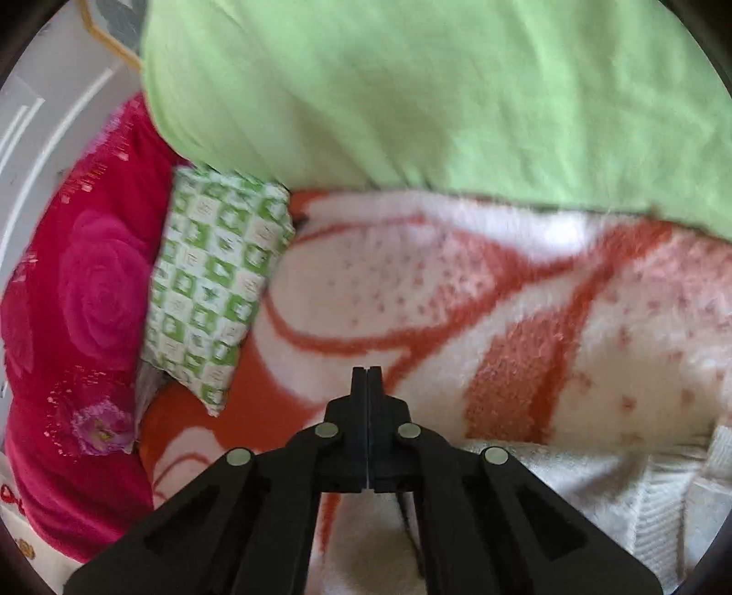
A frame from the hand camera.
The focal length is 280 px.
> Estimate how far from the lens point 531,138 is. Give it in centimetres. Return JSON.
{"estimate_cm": 8.0}
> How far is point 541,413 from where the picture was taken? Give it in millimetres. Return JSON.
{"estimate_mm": 99}
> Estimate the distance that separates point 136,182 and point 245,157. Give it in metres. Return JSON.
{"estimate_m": 0.224}
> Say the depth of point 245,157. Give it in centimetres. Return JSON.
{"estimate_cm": 24.8}
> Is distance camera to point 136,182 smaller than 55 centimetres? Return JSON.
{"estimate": true}
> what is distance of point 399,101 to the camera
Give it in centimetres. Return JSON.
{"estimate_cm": 9.9}
